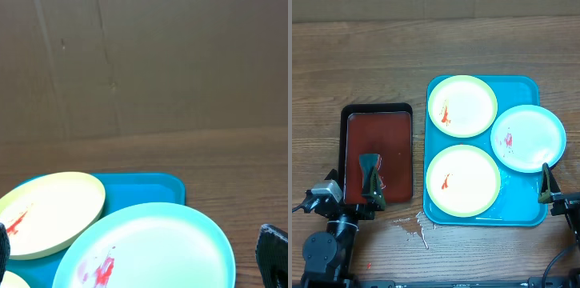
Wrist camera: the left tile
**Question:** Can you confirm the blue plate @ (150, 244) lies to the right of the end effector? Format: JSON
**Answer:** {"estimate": true}

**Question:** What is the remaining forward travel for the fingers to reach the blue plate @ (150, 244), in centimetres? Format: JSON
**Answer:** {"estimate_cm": 15.9}

